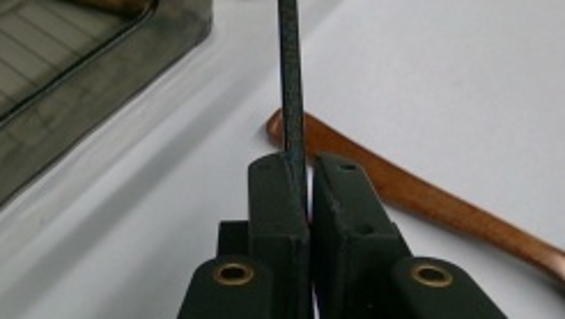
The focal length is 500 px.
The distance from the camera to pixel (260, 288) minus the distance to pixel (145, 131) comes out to -10.8 centimetres.
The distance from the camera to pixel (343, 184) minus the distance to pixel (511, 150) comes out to -9.6 centimetres.
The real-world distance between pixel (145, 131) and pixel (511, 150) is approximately 13.4 centimetres.
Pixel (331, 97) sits 19.4 centimetres from the camera.
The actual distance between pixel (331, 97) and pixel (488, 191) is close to 6.5 centimetres.
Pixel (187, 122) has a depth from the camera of 18.1 centimetres.
